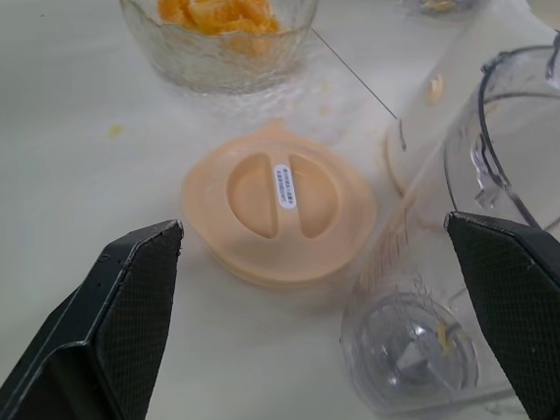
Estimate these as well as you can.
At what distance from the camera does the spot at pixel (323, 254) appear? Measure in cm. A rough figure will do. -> 27
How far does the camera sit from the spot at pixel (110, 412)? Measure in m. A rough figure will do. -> 0.06
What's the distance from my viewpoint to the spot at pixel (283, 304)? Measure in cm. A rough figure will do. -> 25
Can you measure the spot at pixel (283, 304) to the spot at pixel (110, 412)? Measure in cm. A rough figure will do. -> 20
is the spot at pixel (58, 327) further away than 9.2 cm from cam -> No.
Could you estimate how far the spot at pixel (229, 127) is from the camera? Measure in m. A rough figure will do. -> 0.34
